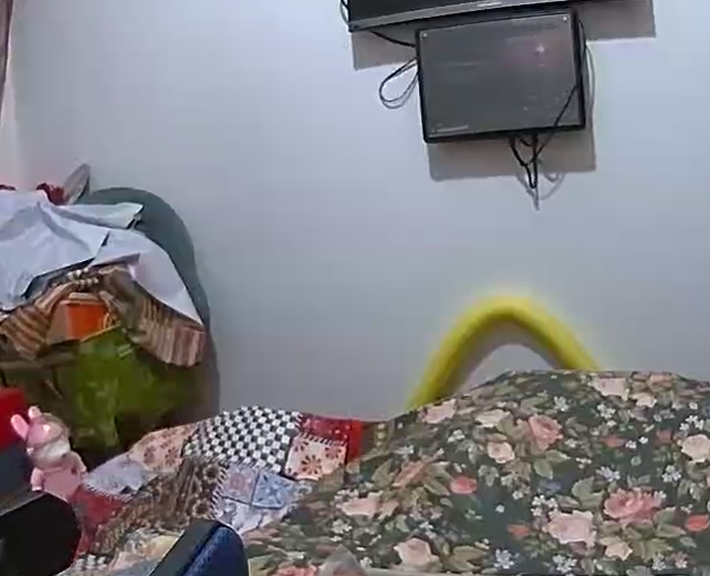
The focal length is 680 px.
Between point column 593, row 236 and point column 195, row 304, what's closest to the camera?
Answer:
Point column 593, row 236.
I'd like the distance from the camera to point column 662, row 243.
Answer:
About 5.0 ft.
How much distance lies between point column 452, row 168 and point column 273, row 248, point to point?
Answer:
About 1.8 ft.
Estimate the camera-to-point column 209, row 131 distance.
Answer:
About 6.2 ft.
